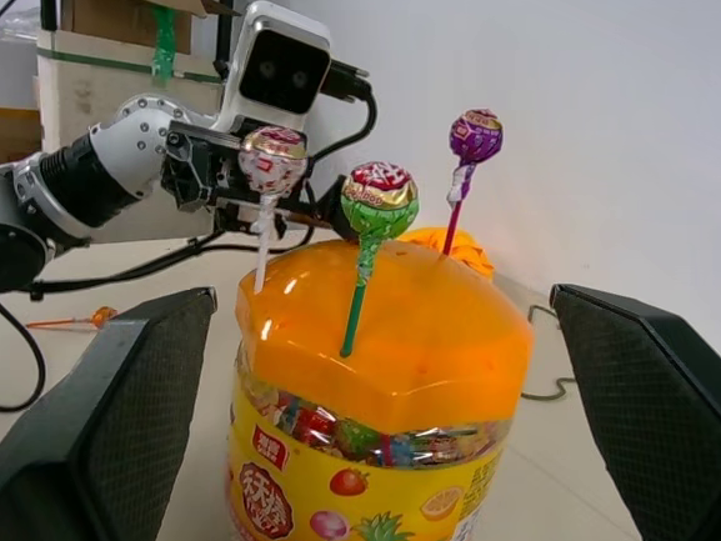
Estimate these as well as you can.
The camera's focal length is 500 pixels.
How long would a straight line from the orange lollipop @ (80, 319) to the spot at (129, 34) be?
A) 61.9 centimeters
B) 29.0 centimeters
A
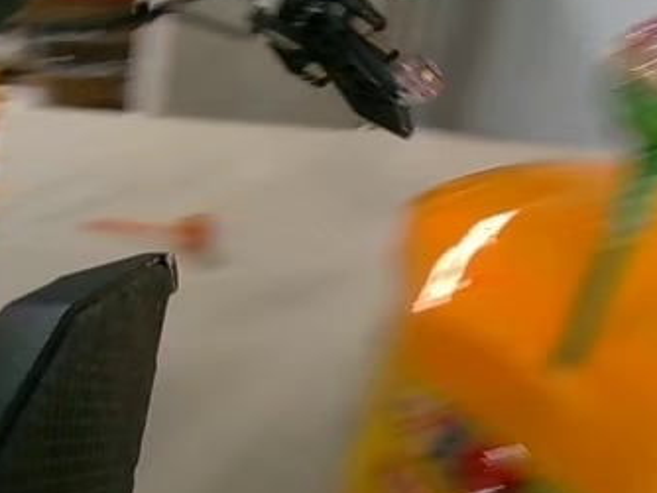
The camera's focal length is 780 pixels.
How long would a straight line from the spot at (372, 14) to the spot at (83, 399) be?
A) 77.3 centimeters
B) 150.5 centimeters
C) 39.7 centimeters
C
